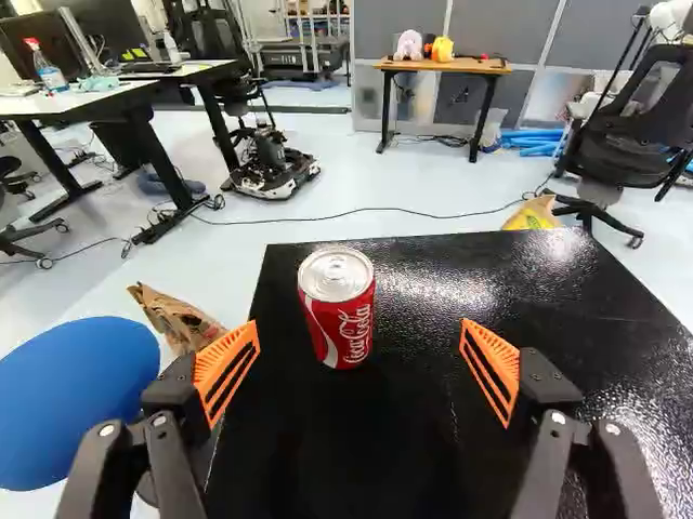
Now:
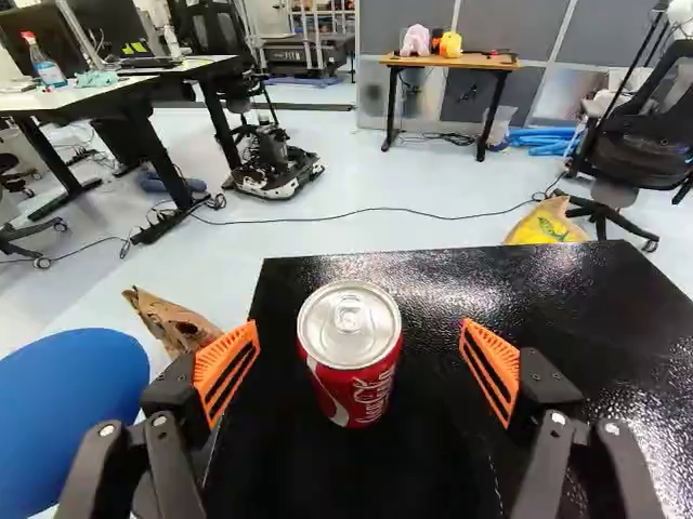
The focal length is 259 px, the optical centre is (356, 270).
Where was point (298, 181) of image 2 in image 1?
[295, 181]
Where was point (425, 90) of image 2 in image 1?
[418, 93]
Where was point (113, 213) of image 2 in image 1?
[113, 214]
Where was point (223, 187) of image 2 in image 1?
[222, 188]
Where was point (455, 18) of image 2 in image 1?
[446, 24]
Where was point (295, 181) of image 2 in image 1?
[292, 181]
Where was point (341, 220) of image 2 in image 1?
[337, 219]
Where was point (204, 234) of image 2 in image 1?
[204, 233]
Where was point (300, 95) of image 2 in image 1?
[297, 98]
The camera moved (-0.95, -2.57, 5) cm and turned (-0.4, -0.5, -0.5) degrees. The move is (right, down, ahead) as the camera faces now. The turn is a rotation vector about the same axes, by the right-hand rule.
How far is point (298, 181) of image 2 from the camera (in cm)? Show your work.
In image 1: (295, 181)
Lens distortion: small
Corrected for the turn = (295, 181) rotated by (0.4, 0.5, 0.5) degrees = (298, 179)
Parallax in y = 179 − 181 = -2 px, too small to triangulate
Depth by eye ≈ 194.0 cm
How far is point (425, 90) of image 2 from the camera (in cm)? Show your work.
In image 1: (418, 93)
Lens distortion: small
Corrected for the turn = (418, 93) rotated by (0.4, 0.5, 0.5) degrees = (422, 91)
Parallax in x = 422 − 425 = -3 px, too small to triangulate
Depth by eye ≈ 246.6 cm
